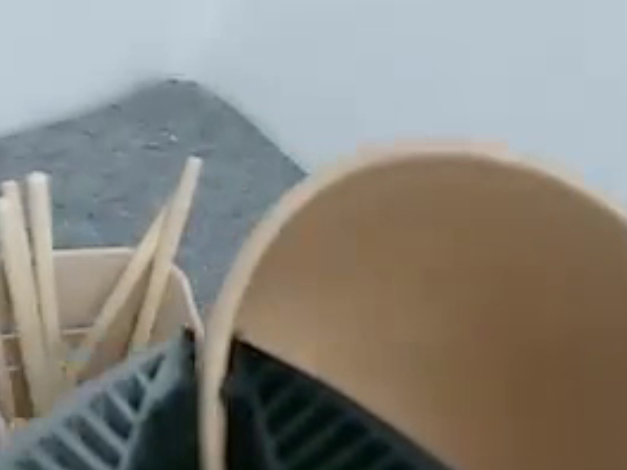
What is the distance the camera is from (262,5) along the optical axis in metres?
0.81

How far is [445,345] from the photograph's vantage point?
0.19 m

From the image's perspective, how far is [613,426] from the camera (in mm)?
182

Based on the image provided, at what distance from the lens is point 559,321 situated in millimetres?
184

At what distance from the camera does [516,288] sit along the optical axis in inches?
7.27

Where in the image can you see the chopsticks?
[32,271]

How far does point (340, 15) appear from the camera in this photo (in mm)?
765

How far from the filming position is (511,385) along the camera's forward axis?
19.1 cm
